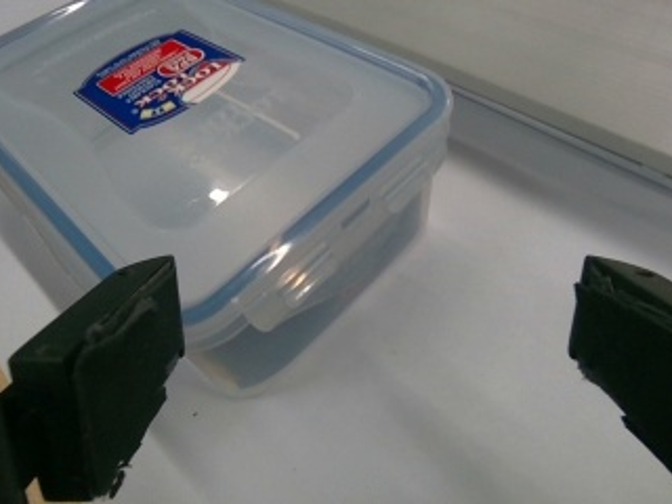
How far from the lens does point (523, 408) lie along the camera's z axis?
0.154 metres

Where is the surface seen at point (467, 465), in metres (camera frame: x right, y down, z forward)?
(0.042, 0.069, 0.146)

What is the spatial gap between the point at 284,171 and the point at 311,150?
12 mm

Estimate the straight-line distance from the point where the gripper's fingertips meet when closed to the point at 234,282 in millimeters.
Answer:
37

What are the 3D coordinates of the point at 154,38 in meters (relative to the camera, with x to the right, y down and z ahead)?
(-0.073, -0.086, 0.183)

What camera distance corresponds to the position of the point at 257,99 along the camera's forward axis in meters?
0.158

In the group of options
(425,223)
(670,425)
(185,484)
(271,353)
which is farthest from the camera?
(425,223)

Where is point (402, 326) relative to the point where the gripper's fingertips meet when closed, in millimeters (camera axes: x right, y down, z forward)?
(16, 22, 65)

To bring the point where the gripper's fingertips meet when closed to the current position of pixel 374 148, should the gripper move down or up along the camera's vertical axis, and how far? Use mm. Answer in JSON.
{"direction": "up", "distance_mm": 39}

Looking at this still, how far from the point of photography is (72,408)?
6.1 cm

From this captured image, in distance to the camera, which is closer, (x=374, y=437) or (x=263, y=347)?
(x=374, y=437)

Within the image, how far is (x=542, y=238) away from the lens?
192mm

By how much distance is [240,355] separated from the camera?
177mm

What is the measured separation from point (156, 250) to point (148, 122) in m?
0.053

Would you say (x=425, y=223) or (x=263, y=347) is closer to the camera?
(x=263, y=347)

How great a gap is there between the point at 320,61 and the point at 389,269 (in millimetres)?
86

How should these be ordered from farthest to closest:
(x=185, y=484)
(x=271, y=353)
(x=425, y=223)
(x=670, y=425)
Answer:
1. (x=425, y=223)
2. (x=271, y=353)
3. (x=185, y=484)
4. (x=670, y=425)

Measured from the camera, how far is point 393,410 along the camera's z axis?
15.9 centimetres

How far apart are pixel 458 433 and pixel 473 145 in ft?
0.460

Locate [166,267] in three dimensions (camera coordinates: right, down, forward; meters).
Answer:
(-0.032, 0.003, 0.085)

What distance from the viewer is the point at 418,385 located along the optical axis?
16.3 centimetres

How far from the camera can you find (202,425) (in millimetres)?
163

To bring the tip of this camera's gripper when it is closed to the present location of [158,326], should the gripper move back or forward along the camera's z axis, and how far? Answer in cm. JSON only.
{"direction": "back", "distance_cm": 3.2}

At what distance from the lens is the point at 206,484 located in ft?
0.499

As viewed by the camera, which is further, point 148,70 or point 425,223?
point 425,223

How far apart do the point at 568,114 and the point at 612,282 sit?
164 mm

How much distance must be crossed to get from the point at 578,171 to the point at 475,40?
0.324 feet
